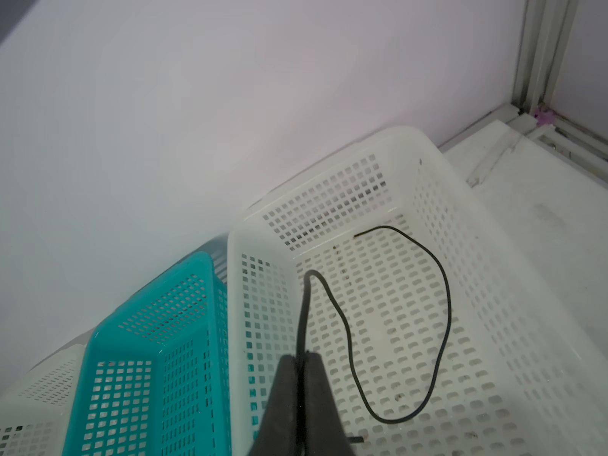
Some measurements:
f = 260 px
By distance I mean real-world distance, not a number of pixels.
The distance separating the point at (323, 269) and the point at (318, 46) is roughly 0.254 meters.
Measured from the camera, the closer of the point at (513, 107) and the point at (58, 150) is the point at (58, 150).
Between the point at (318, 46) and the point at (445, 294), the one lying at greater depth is the point at (445, 294).
